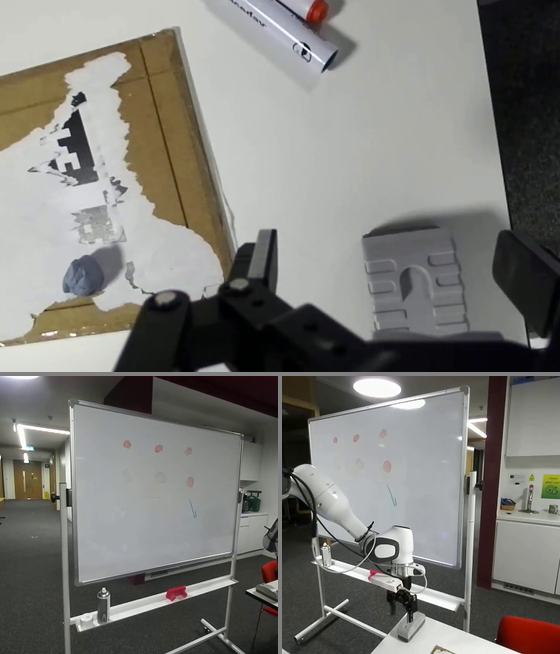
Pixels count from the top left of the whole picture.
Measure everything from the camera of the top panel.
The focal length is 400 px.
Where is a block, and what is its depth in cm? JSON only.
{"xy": [416, 291], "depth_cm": 23.1}
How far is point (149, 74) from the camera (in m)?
0.279
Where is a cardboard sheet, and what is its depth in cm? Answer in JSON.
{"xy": [165, 144], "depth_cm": 28.6}
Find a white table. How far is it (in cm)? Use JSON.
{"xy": [378, 134], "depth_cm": 26.6}
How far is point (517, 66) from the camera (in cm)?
91.4
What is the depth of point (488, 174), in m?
0.261
